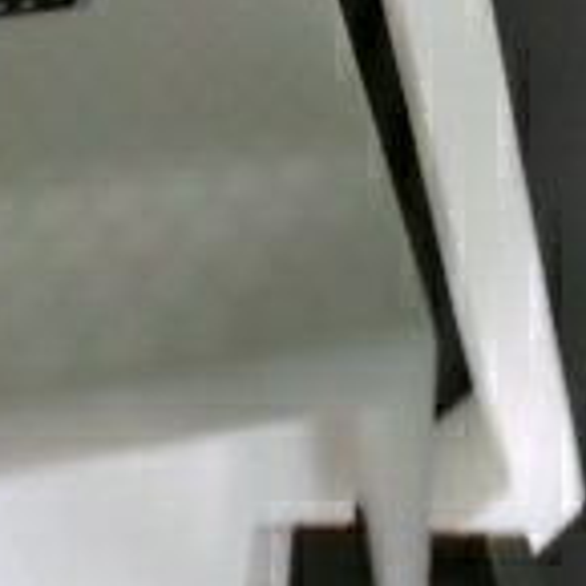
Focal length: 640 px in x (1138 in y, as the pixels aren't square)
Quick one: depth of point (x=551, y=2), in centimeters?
about 18.1 centimeters
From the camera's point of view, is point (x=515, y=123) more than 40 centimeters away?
no
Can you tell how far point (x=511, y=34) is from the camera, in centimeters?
about 18.2 centimeters
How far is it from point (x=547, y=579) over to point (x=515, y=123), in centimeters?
about 10.8 centimeters
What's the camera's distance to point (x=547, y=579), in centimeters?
about 24.1 centimeters
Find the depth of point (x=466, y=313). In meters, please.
about 0.173 meters
